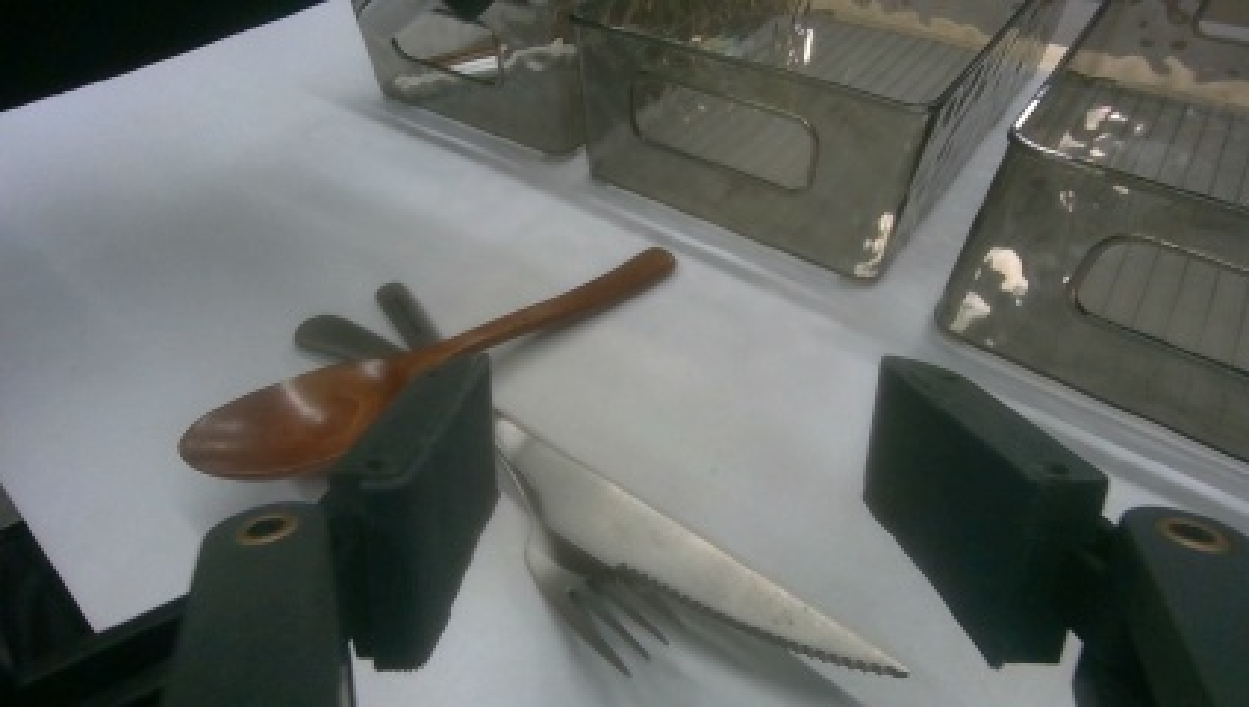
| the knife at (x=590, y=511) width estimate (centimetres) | 1.6 |
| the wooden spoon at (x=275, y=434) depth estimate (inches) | 7.1 |
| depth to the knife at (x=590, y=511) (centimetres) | 18.0 |
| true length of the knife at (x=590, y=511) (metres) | 0.103 |
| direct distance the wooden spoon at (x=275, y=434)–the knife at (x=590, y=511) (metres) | 0.092 |
